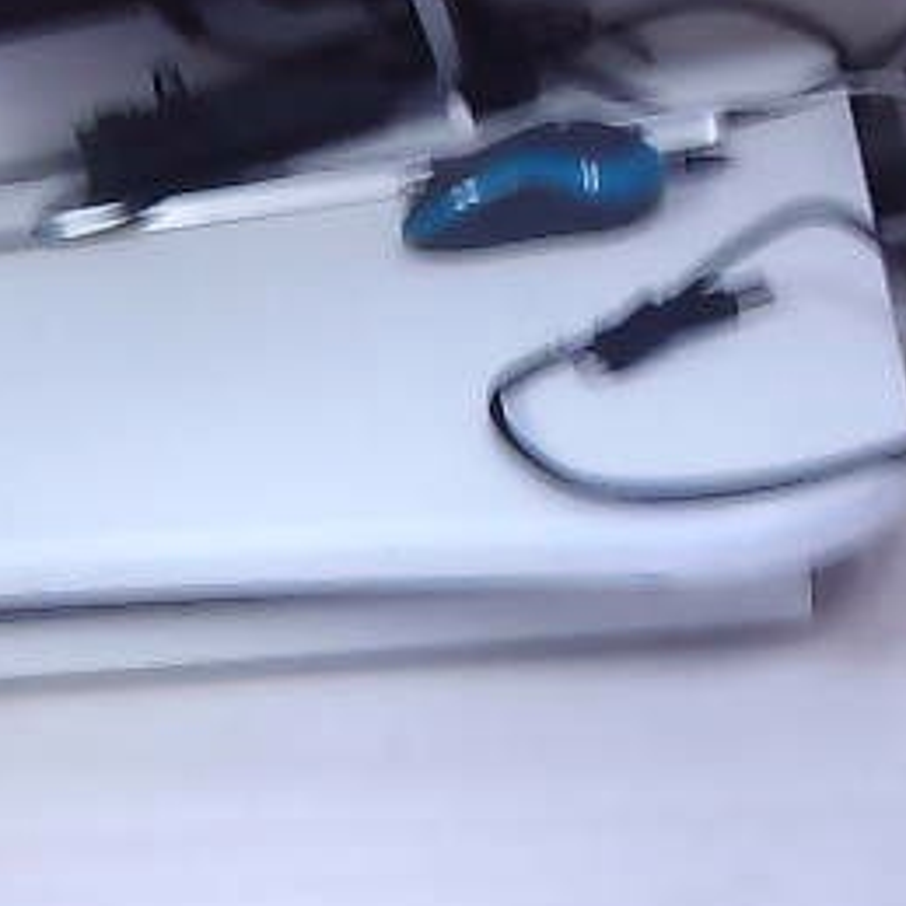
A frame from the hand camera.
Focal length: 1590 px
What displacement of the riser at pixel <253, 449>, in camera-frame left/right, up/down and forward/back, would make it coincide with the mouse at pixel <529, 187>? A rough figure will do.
right 0.09 m, up 0.10 m, forward 0.08 m
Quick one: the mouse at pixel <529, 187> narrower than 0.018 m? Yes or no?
no
